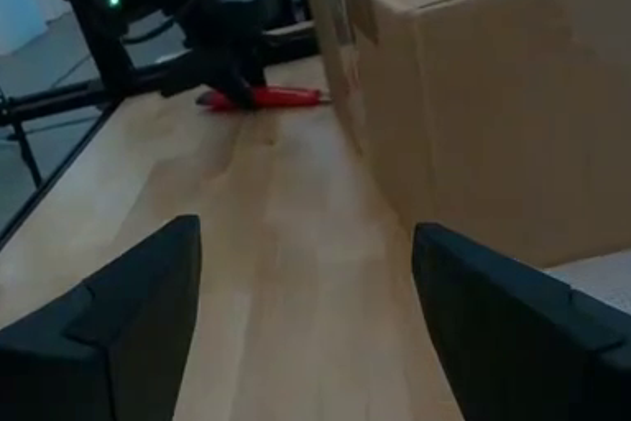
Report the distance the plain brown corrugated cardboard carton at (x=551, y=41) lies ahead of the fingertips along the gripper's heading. About 134 mm
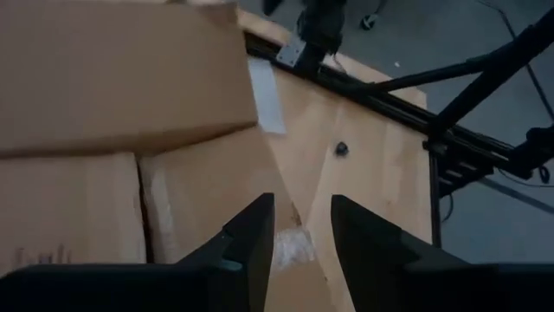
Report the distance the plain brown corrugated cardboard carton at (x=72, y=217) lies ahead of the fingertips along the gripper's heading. About 110 mm
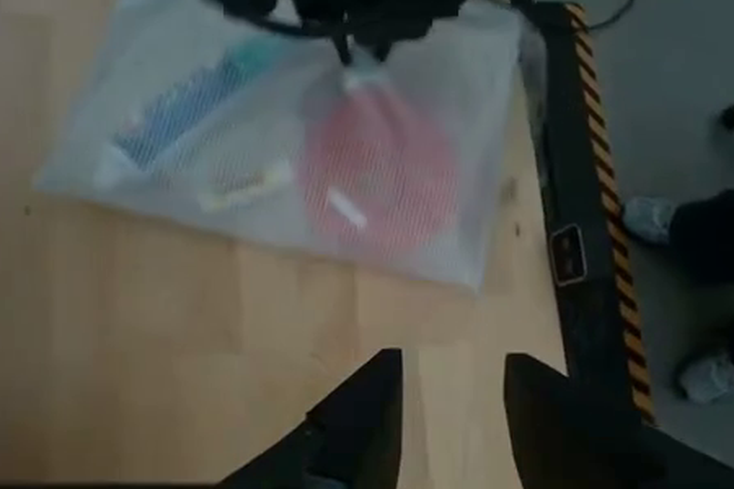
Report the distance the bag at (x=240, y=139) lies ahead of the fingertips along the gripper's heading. About 322 mm
